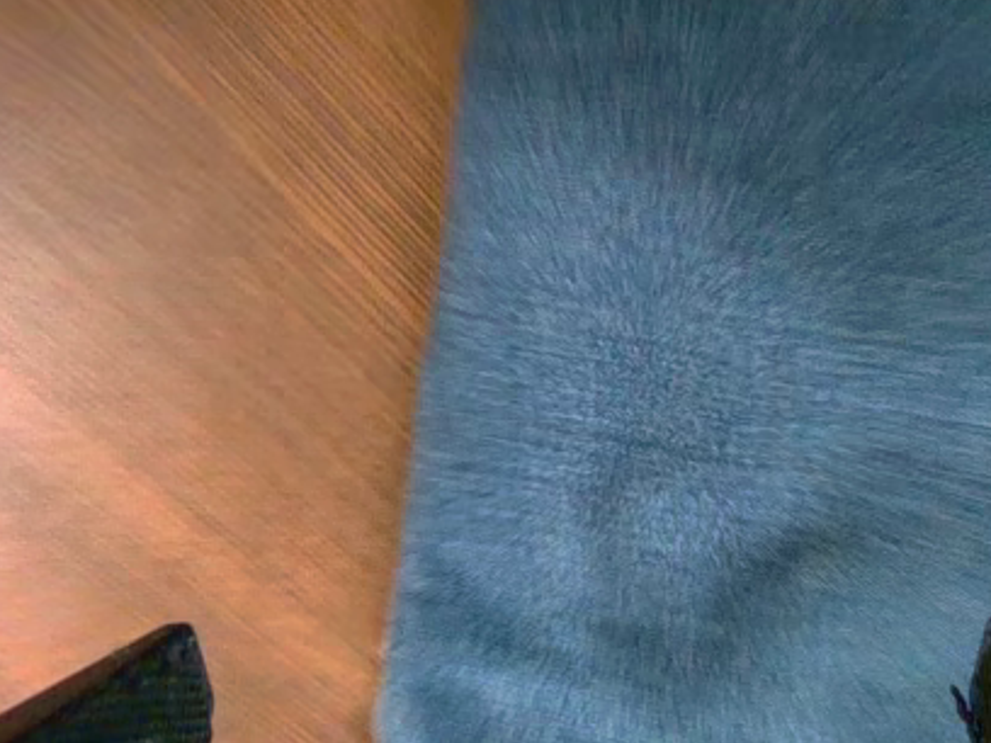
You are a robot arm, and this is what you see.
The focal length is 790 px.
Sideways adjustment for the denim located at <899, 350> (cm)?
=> 5.3 centimetres right
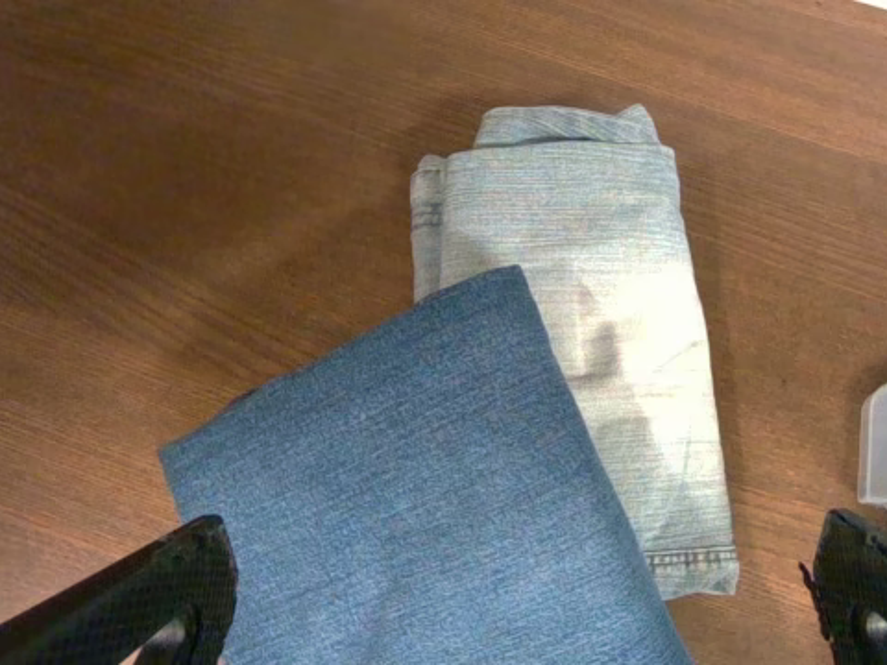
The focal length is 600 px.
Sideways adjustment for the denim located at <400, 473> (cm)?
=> 4.9 centimetres left
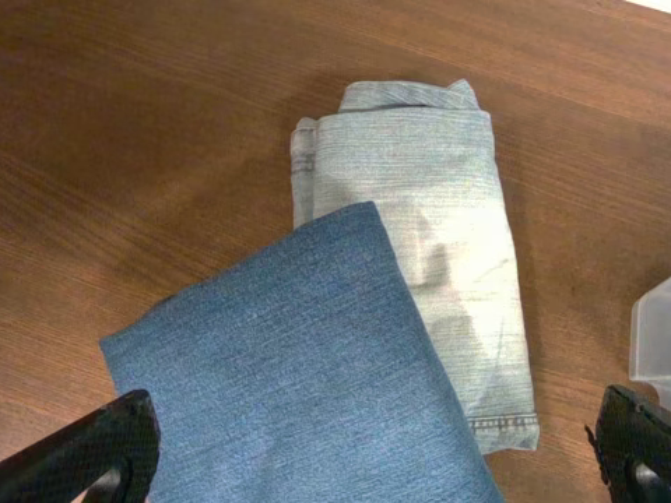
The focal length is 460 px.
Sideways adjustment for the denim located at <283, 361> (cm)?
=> 4.9 centimetres left
